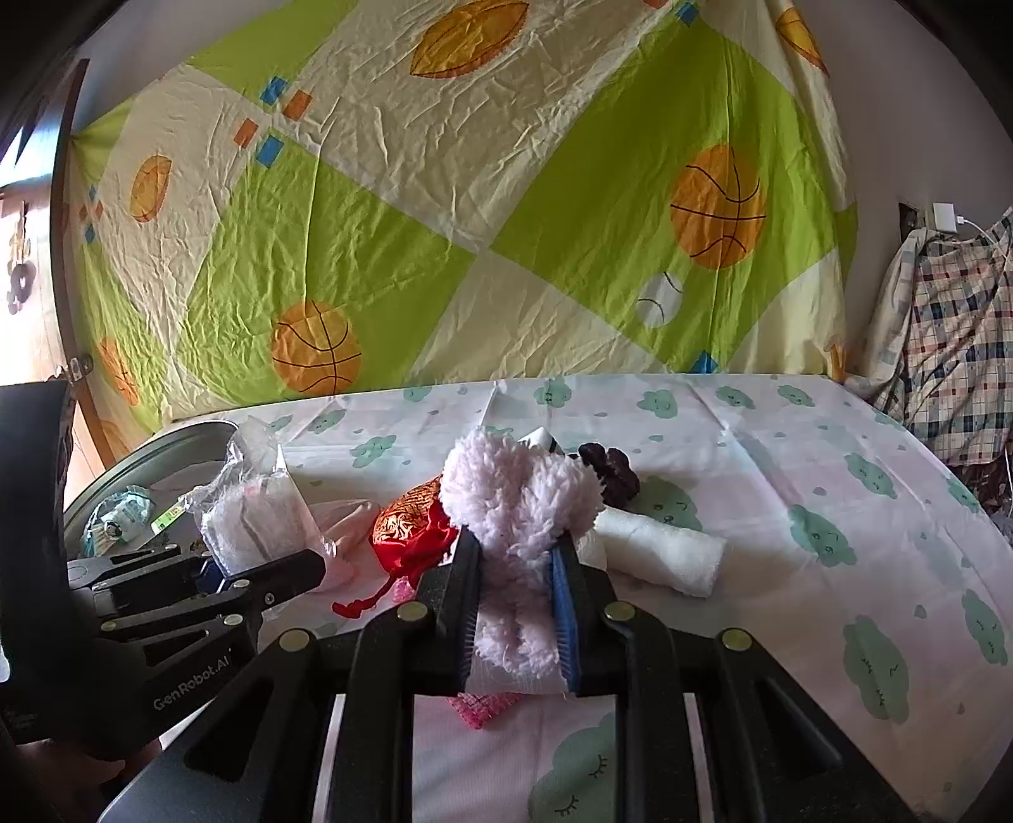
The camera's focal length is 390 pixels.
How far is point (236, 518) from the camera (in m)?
0.133
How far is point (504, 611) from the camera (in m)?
0.111
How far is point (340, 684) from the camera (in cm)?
6.3
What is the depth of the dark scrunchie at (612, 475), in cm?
27.1
